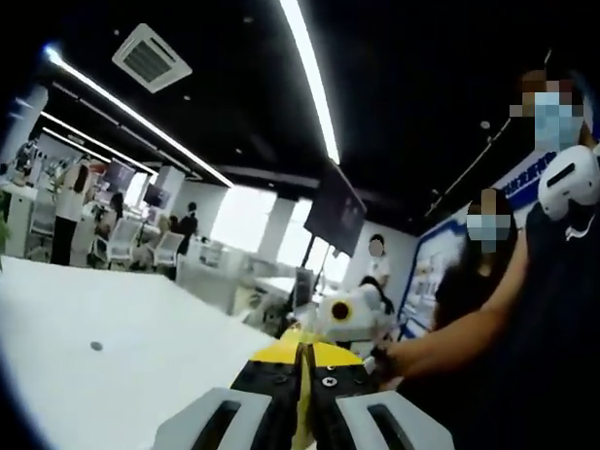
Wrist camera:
(1) The spot at pixel (235, 333) and the spot at pixel (200, 383): which one is nearer to the camera? Reply in plain English.
Solution: Between the spot at pixel (235, 333) and the spot at pixel (200, 383), the lens is nearest to the spot at pixel (200, 383).
(2) With the spot at pixel (275, 152) as zero, what's the depth of the spot at pixel (337, 278)? In feet, please. Round it. Reply in plain English.
Solution: Behind the spot at pixel (275, 152), at a greater camera distance, sits the spot at pixel (337, 278), by 3 feet.
(3) What's the camera depth reading for the spot at pixel (150, 240)? In feet, please. Round it. Reply in plain English.
Solution: The spot at pixel (150, 240) is at a depth of 9 feet.
(4) i need the depth for the spot at pixel (239, 205)
In feet, please. Round it. Reply in plain English.
Solution: The spot at pixel (239, 205) sits 18 feet from the camera.
(5) How far is the spot at pixel (235, 333) away from the spot at pixel (275, 152)? In feet, please. Round it. Reply in plain English.
Solution: The distance from the spot at pixel (235, 333) to the spot at pixel (275, 152) is 11 feet.
